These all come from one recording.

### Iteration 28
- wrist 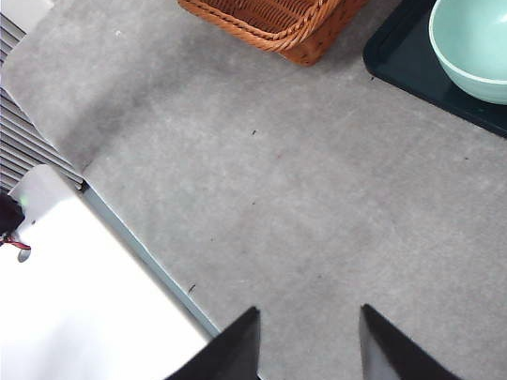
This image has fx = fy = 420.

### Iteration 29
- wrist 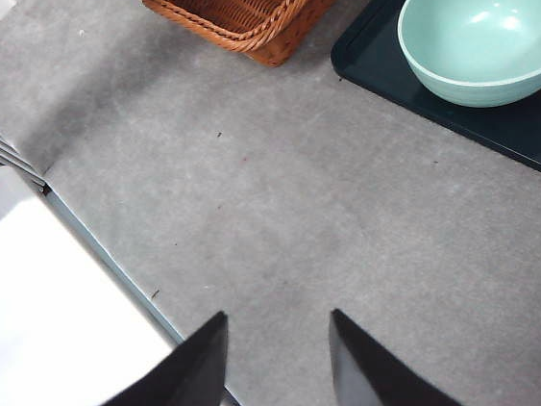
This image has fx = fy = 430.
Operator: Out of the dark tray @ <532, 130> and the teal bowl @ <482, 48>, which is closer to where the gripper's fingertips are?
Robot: The dark tray
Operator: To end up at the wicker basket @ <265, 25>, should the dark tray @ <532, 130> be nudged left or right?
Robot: Left
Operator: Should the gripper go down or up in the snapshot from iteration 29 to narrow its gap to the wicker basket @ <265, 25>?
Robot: Up
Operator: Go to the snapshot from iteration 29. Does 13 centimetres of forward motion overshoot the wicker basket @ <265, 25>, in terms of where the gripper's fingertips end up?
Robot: No
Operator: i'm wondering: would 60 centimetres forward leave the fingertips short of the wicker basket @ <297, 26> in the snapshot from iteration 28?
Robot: No
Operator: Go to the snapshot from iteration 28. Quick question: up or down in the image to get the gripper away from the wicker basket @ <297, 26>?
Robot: Down
